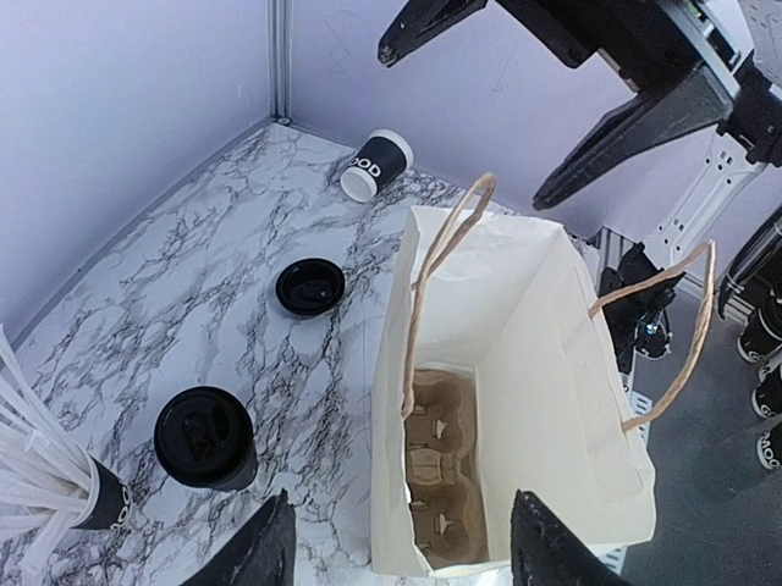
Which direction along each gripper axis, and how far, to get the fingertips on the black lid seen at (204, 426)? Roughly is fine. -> left by 16 cm, down by 13 cm, forward by 17 cm
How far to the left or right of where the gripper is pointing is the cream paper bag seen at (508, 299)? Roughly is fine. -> right by 9 cm
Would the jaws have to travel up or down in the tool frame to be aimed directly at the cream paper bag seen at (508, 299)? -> down
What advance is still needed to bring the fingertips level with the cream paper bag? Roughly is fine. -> 25 cm
